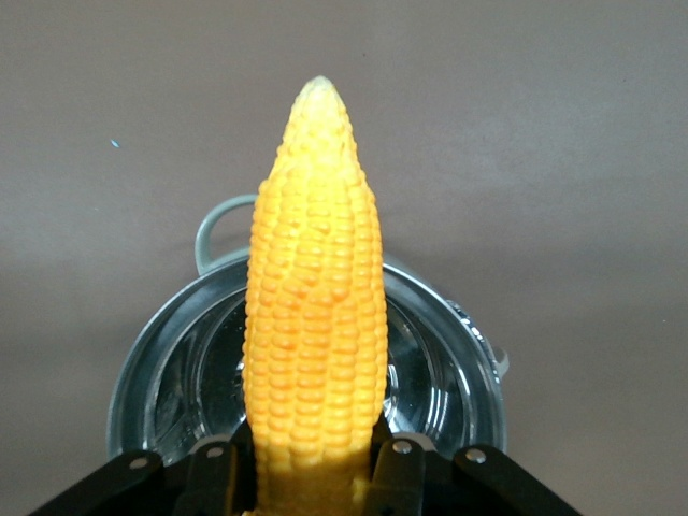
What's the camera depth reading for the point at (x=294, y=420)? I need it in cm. Around 11.8 centimeters
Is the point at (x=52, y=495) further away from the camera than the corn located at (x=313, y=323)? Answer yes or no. Yes
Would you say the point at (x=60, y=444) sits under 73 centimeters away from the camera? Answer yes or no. Yes
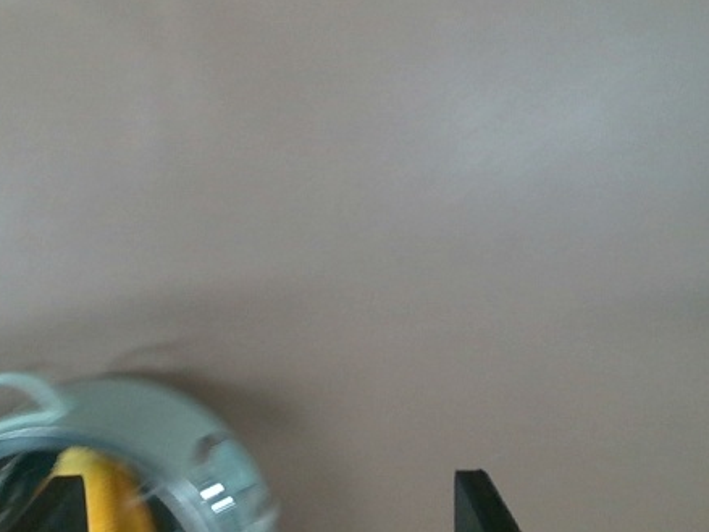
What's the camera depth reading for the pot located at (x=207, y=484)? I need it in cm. Around 41.0 centimeters
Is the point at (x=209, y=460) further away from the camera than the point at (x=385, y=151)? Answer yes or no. No
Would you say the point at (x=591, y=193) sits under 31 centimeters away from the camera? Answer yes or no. No
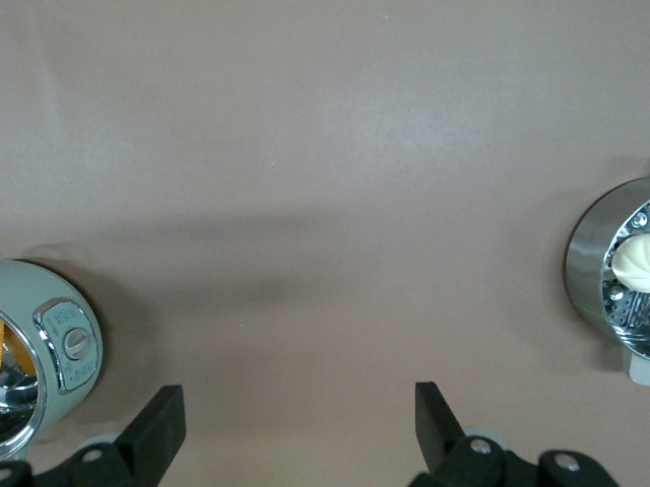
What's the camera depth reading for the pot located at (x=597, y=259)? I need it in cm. Around 49.1 centimeters
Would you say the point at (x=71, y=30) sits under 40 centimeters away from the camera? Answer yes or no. No
